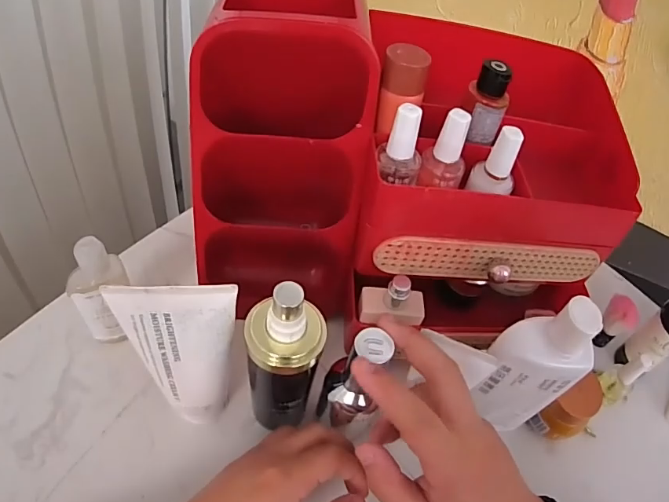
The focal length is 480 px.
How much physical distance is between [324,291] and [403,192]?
15.8 cm

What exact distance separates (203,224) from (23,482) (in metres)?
0.26

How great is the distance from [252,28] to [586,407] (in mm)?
376

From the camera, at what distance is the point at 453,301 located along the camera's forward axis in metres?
0.43

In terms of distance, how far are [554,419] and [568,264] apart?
127mm

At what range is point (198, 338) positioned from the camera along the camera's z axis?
0.27 meters

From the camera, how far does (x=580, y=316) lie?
263 mm

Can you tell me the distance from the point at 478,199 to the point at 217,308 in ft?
0.58

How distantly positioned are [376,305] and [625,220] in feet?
0.69

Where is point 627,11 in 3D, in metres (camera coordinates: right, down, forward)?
(0.541, -0.440, 0.687)

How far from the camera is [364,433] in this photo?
0.32 m

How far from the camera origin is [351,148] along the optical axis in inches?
12.87

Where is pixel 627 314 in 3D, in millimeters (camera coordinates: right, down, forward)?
(288, 62, 409)

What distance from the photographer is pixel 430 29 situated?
0.38 m

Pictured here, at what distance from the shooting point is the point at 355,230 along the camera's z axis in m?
0.37

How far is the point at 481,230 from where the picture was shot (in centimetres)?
33.0

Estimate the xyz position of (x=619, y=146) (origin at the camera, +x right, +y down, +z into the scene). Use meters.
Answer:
(0.244, -0.089, 0.354)

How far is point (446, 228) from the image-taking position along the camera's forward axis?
0.33 m
